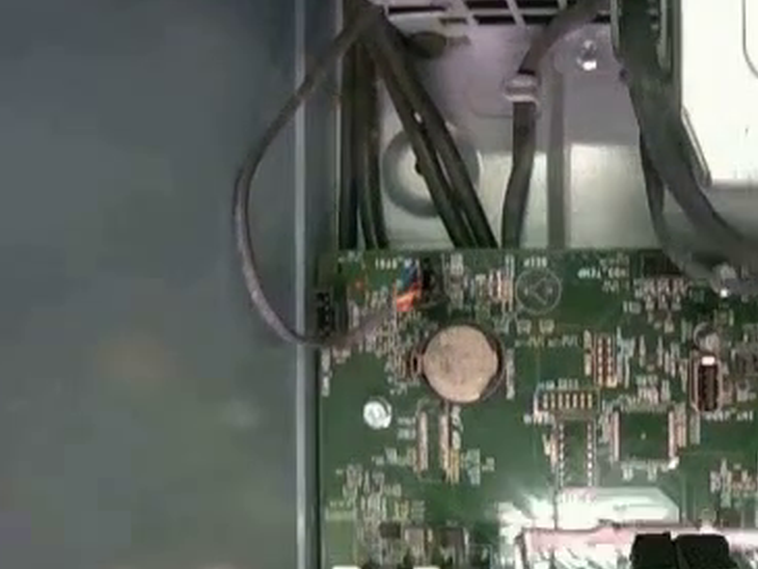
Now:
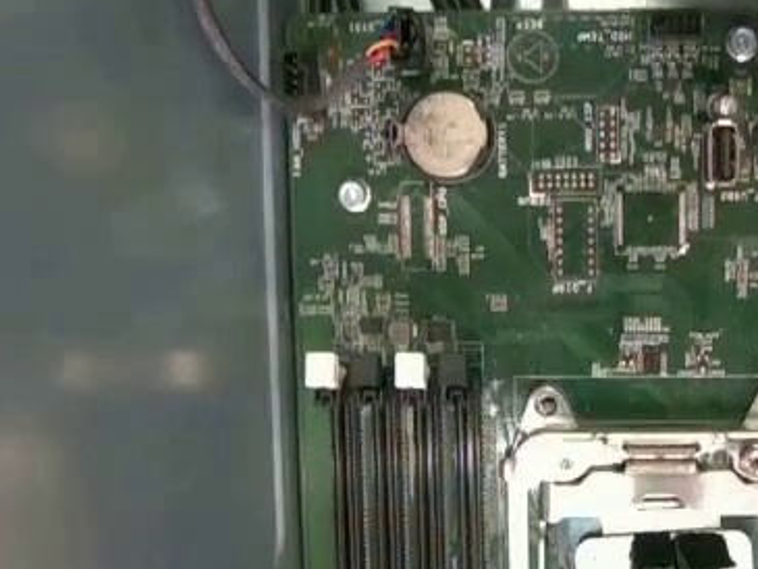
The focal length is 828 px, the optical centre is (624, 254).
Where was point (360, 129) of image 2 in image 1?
[383, 354]
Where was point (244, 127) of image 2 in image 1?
[281, 364]
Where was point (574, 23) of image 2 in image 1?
[575, 261]
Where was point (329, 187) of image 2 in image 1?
[354, 406]
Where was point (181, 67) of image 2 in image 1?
[233, 335]
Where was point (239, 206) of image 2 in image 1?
[276, 436]
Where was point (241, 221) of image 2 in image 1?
[277, 448]
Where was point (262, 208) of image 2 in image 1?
[295, 430]
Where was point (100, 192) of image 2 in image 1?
[168, 475]
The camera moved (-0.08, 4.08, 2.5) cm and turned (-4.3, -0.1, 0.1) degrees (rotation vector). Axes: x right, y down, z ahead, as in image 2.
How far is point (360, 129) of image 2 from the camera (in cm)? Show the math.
Match in image 1: (383, 354)
Lens distortion: small
Corrected for the turn = (383, 354) rotated by (4.3, 0.1, -0.1) degrees = (386, 292)
Disparity in y = 292 - 129 = 163 px
Pixels from centre = 292 - 254 = 38 px
Depth = (focal length × move down - pixels from centre × move ahead) / disparity = (828 × 4.08 - 38 × 2.5) / 163 = (3378.24 - 95) / 163 = 3283.24 / 163 = 20.1 cm
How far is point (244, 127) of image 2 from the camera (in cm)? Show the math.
Match in image 1: (281, 364)
Lens distortion: small
Corrected for the turn = (281, 364) rotated by (4.3, 0.1, -0.1) degrees = (285, 302)
Disparity in y = 302 - 127 = 175 px
Pixels from centre = 302 - 254 = 48 px
Depth = (focal length × move down - pixels from centre × move ahead) / disparity = (828 × 4.08 - 48 × 2.5) / 175 = (3378.24 - 120) / 175 = 3258.24 / 175 = 18.6 cm
